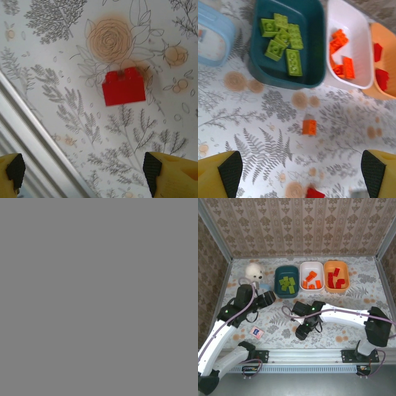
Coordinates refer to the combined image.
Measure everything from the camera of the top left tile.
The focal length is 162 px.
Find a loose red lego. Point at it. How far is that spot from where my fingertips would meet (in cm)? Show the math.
Where the fingertips would meet: at (84, 160), depth: about 9.3 cm
Loose red lego: at (123, 88), depth: about 12.4 cm
Forward = object depth - fingertip depth = 12.4 - 9.3 = 3.1 cm
Right of the fingertips: about 3.1 cm
Down from the fingertips: about -4.4 cm
Straight-line distance = sqrt(forward^2 + right^2 + down^2) = sqrt(3.1^2 + 3.1^2 + (-4.4)^2) = 6.2 cm
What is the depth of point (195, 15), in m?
0.125
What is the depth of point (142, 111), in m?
0.157
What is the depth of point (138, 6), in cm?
13.2
